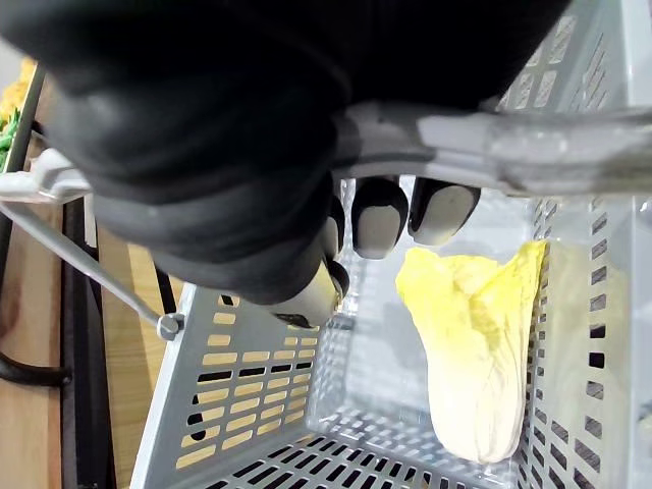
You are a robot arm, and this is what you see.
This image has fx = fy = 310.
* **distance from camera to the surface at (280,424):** 0.30 m
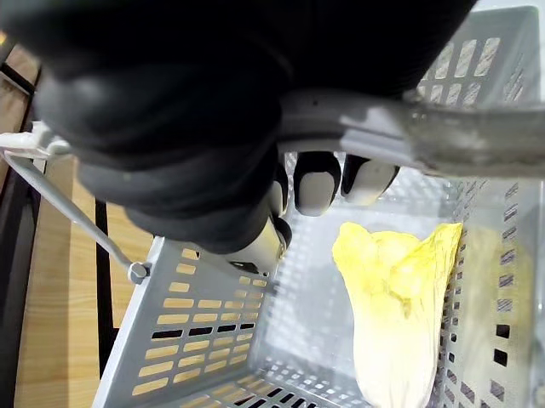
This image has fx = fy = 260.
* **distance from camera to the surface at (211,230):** 0.07 m
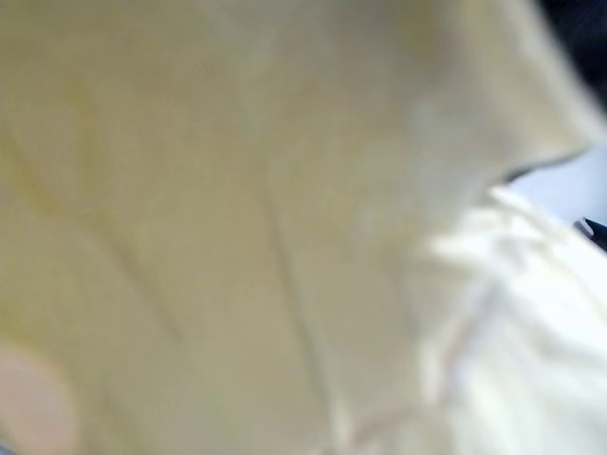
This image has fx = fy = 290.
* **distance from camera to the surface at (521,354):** 0.16 m
